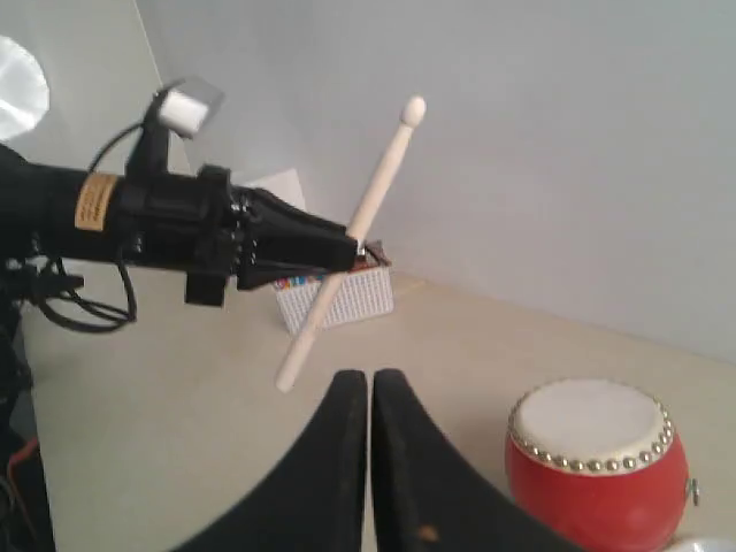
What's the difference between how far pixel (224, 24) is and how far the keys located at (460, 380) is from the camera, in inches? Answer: I don't see the keys anywhere in the frame.
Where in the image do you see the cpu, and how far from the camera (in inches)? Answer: I don't see the cpu anywhere in the frame.
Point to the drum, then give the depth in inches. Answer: (598, 464), 16.5 inches
